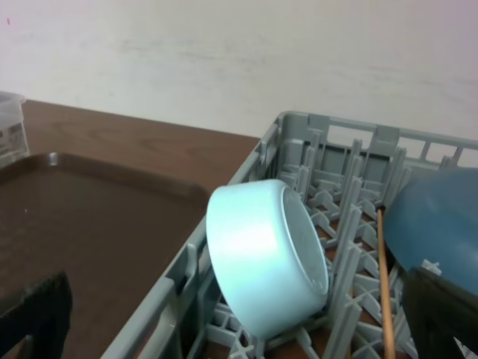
Is the brown serving tray at (68, 212) on the gripper's right or left side?
left

What's the straight-line gap from fingertip to the large dark blue round dish at (473, 218)? In inches, please.
~9.7 inches

How far does the hand have to reach forward to get level with the brown serving tray at (68, 212)? In inches, please.
~10.3 inches

